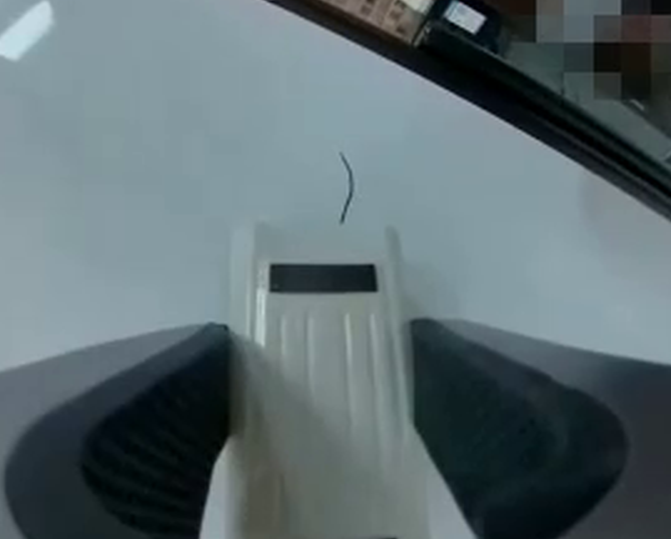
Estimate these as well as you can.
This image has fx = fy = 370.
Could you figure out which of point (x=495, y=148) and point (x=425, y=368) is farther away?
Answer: point (x=495, y=148)
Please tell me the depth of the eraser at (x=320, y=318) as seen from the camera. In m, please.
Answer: 0.117
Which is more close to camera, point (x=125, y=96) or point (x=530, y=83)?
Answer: point (x=125, y=96)
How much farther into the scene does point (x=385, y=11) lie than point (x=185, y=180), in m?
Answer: 1.195
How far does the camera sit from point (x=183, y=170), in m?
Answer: 0.151
